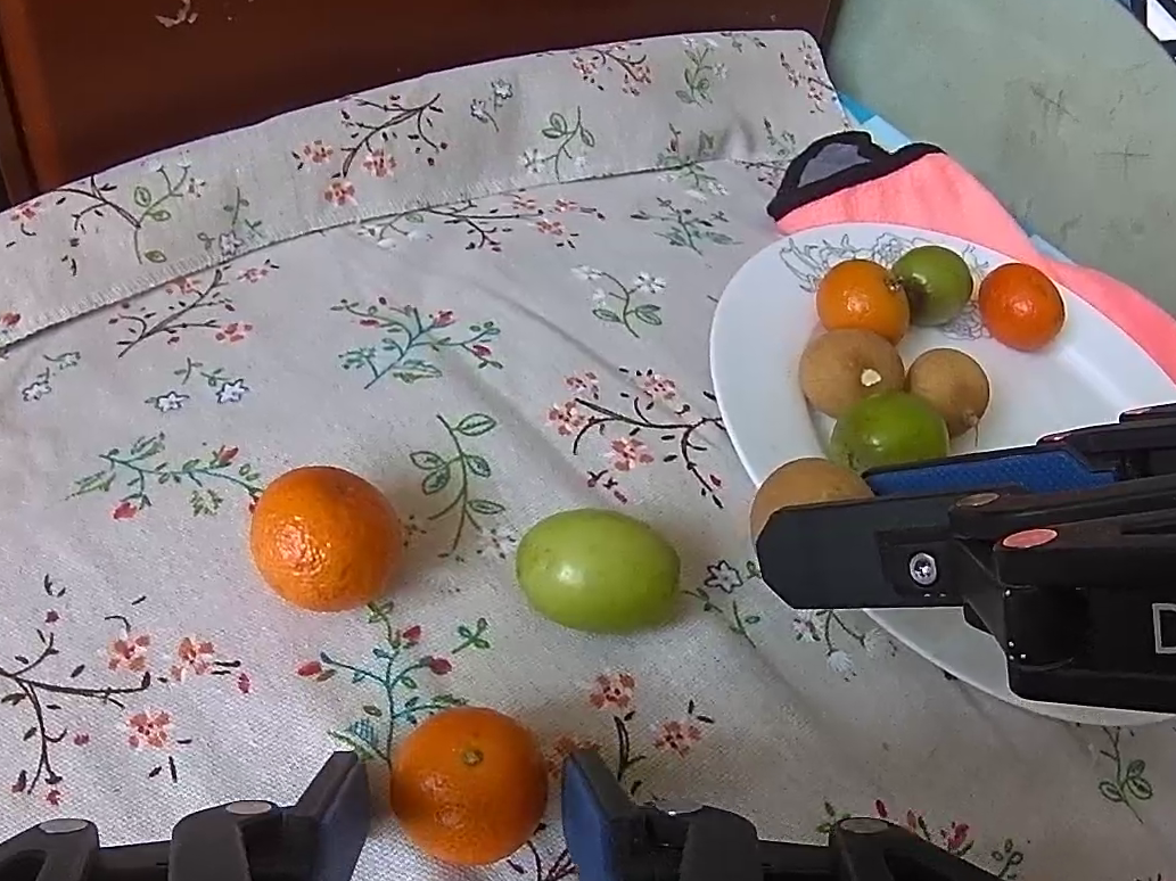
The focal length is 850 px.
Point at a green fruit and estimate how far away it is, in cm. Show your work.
Position in the image: (586, 568)
Edge pixels: (516, 570), (679, 570)
Size in pixels = 679 - 516 = 163 px
Physical size ≈ 3.6 cm
Depth = focal length · physical size / size in pixels = 850 · 3.6 / 163 = 18.8 cm
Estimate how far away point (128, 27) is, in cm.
23.5
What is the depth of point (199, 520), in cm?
20.5
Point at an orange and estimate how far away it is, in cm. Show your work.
Position in the image: (467, 784)
Edge pixels: (422, 722), (517, 848)
Size in pixels = √((517 - 422)² + (848 - 722)²) = 158 px
Physical size ≈ 2.9 cm
Depth = focal length · physical size / size in pixels = 850 · 2.9 / 158 = 15.6 cm
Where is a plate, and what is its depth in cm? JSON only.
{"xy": [1093, 373], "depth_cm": 24.8}
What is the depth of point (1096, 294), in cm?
26.6
